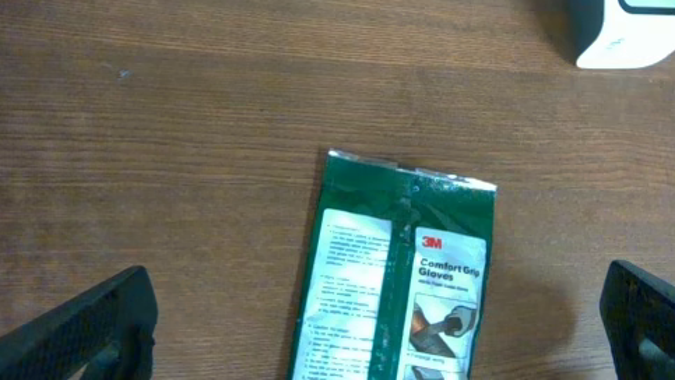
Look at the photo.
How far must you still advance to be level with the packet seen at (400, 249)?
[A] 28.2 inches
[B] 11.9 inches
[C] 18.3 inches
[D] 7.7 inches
D
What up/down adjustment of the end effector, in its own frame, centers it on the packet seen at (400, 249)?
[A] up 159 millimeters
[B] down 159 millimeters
B
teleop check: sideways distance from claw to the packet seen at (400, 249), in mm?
Right 14 millimeters
